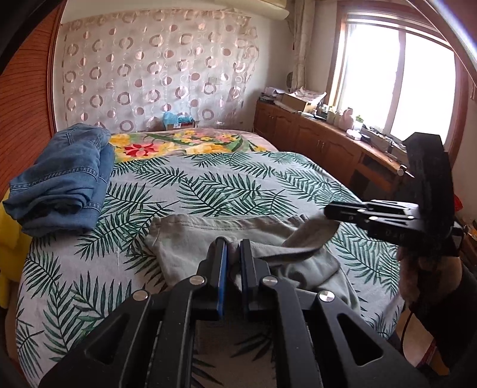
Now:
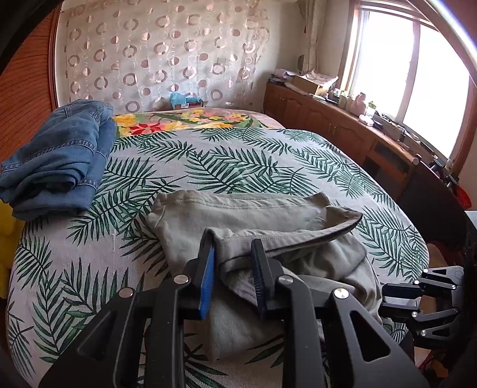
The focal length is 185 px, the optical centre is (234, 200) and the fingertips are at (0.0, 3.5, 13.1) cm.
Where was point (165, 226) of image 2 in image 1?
[160, 245]
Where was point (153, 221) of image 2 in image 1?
[150, 242]
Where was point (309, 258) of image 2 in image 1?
[284, 269]
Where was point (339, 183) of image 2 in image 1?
[319, 202]
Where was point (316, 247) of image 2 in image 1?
[291, 260]
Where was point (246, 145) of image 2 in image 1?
[233, 170]
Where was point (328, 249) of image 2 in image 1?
[301, 262]
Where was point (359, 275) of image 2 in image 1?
[332, 285]
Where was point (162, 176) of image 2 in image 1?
[157, 201]
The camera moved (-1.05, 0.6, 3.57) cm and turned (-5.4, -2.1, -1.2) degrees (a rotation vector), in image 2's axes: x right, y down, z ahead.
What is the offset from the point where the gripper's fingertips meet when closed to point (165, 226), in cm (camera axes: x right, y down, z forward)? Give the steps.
Same point in image 1: (160, 245)
Lens distortion: small
With the camera's turn undone = (160, 245) rotated by (5.4, 2.1, 1.2) degrees = (168, 225)
Disparity in x = 168 - 165 = 3 px, too small to triangulate
Depth by eye ≈ 16.1 cm
Right of the camera ≈ -6.3 cm
Down from the camera ≈ 2.4 cm
From the fingertips = (right, down, depth) - fingertips = (-6.3, 2.4, 16.1) - (0.0, 3.5, 13.1) = (-6.3, -1.1, 3.0) cm
Between the fingers? no
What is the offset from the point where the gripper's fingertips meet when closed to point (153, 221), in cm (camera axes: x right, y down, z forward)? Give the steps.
Same point in image 1: (150, 242)
Lens distortion: small
With the camera's turn undone = (150, 242) rotated by (5.4, 2.1, 1.2) degrees = (159, 222)
Disparity in x = 159 - 153 = 6 px, too small to triangulate
Depth by eye ≈ 16.7 cm
Right of the camera ≈ -7.9 cm
Down from the camera ≈ 2.1 cm
From the fingertips = (right, down, depth) - fingertips = (-7.9, 2.1, 16.7) - (0.0, 3.5, 13.1) = (-7.9, -1.4, 3.6) cm
Between the fingers? no
